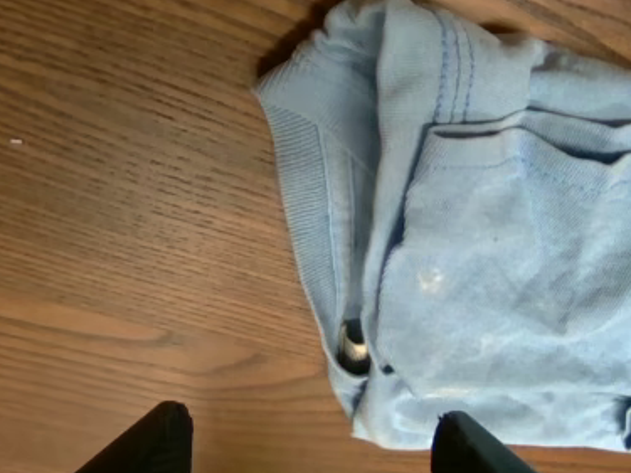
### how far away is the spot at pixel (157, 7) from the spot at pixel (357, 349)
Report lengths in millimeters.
Straight line: 145 millimeters.

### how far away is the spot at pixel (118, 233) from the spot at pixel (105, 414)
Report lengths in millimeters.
Straight line: 109 millimeters.

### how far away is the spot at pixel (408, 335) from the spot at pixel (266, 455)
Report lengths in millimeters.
Straight line: 131 millimeters.

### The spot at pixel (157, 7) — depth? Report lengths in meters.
The camera is 0.153 meters from the spot at pixel (157, 7).

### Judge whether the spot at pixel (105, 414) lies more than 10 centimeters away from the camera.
yes

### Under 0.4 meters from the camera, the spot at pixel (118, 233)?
yes

